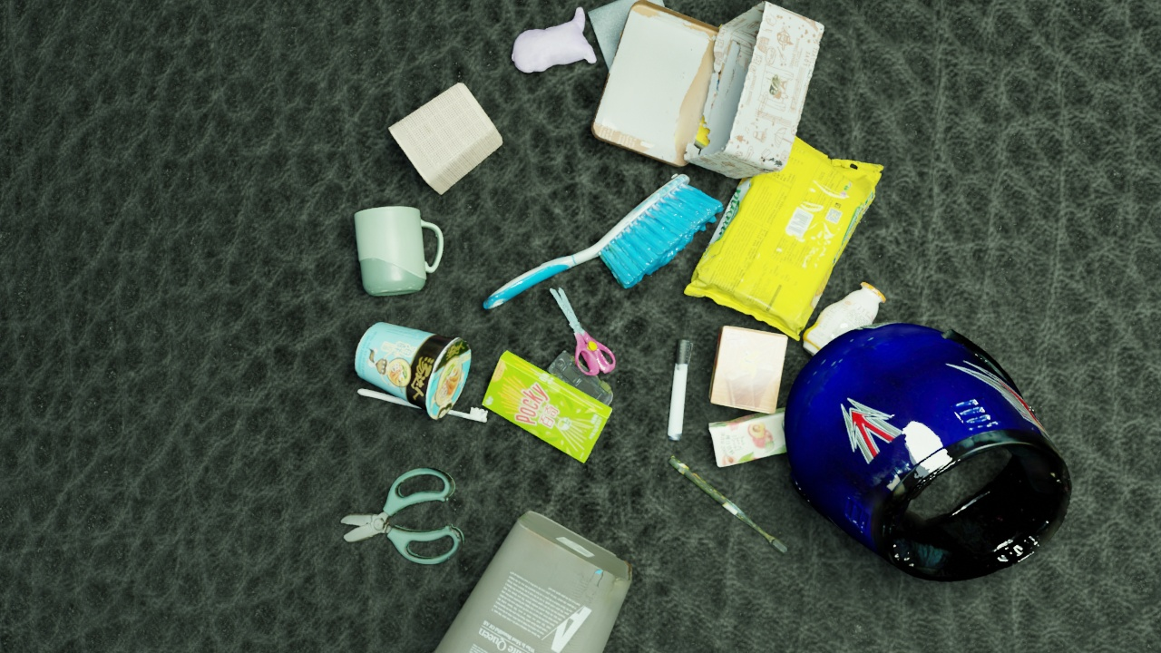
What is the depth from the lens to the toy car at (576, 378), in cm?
107.6
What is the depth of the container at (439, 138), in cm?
107.4
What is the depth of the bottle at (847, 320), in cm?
102.2
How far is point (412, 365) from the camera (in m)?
1.02
